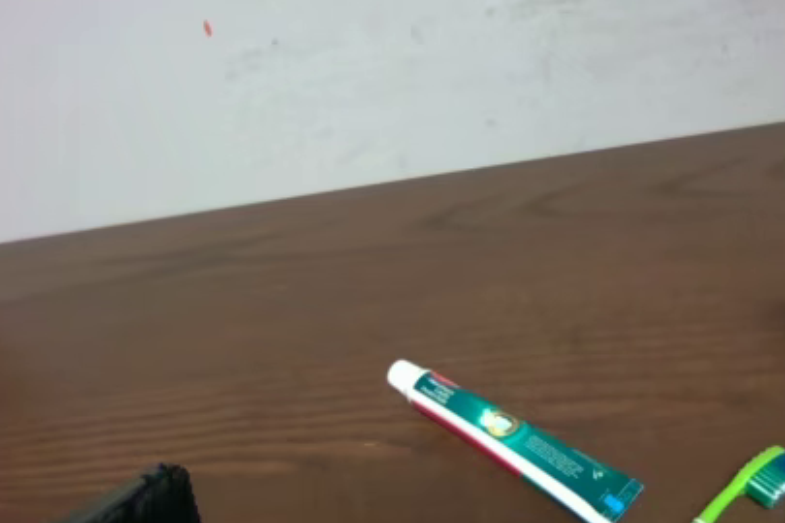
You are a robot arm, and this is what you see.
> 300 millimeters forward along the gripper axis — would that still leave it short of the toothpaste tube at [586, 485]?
No
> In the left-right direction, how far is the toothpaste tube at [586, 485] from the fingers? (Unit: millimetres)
48 millimeters to the right, more or less.
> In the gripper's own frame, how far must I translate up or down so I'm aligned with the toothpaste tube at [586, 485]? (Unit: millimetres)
It's 134 millimeters down in the gripper's frame.
